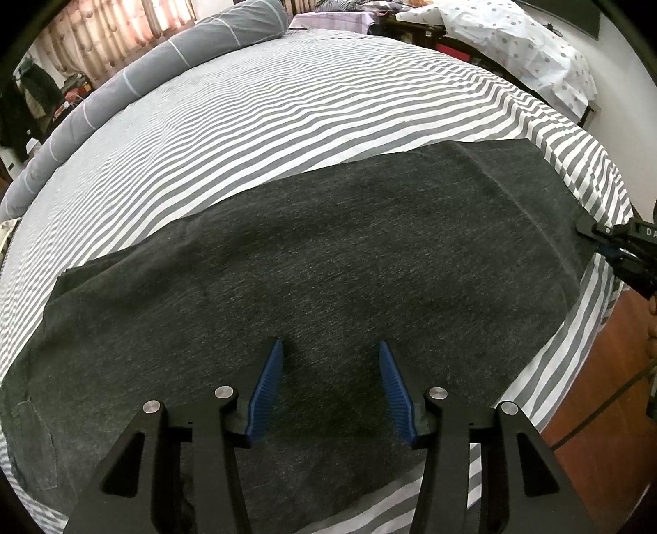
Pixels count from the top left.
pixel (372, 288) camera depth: 5.1 in.
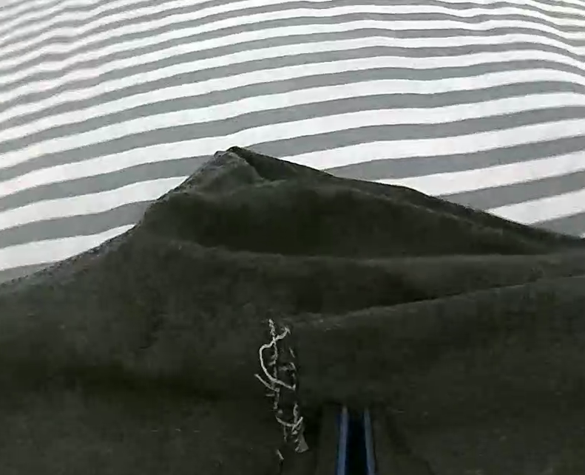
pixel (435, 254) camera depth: 5.4 in.
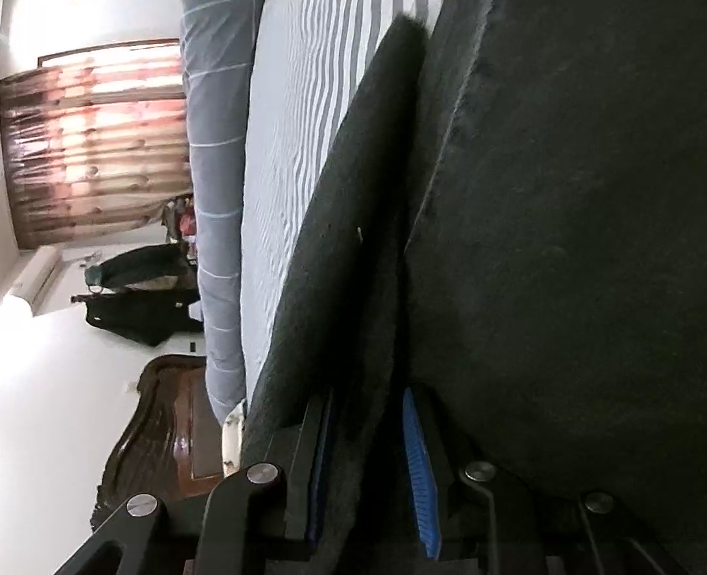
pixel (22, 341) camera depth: 81.8 in.
